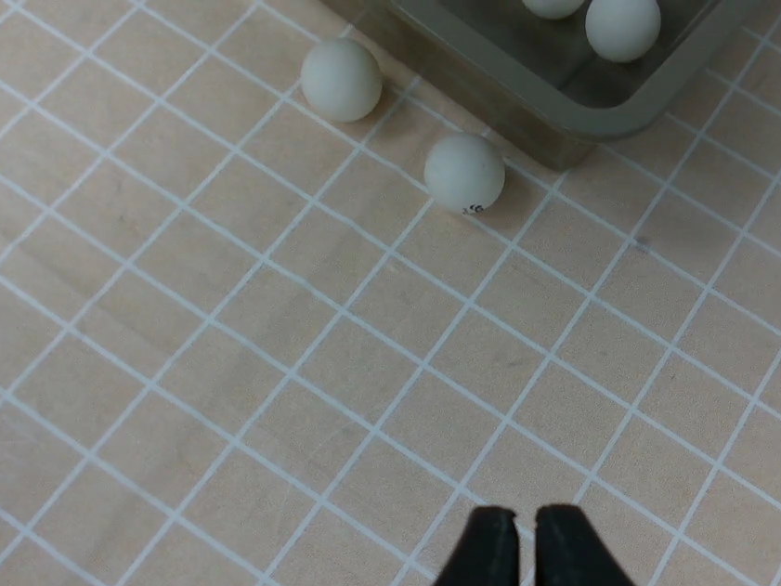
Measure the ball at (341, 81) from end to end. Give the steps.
Real size ≈ 3.9 cm
Endpoints: (341, 38), (341, 122)
Size in the image = 122 − 38 = 84 px
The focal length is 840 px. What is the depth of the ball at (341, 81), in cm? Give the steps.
Distance = focal length × real size / size in the image = 840 × 3.9 / 84 = 39.0 cm
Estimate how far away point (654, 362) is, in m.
0.417
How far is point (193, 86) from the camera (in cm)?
43.8
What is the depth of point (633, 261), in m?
0.434
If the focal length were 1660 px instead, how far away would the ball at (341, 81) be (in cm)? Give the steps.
Distance = focal length × real size / size in the image = 1660 × 3.9 / 84 = 77.1 cm
